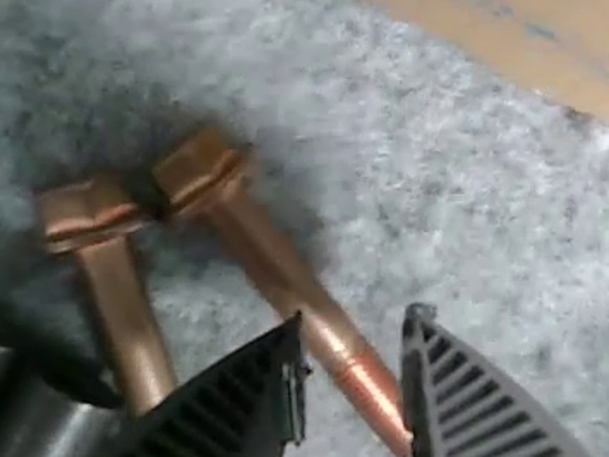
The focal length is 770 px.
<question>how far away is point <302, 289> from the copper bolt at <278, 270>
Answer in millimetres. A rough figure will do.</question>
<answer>6 millimeters.</answer>
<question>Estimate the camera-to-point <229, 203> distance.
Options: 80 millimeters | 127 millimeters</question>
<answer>127 millimeters</answer>
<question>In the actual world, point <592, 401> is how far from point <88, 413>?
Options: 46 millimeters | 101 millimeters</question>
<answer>101 millimeters</answer>
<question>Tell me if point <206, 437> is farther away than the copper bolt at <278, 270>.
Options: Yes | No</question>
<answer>No</answer>
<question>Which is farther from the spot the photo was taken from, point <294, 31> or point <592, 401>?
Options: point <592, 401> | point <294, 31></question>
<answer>point <592, 401></answer>
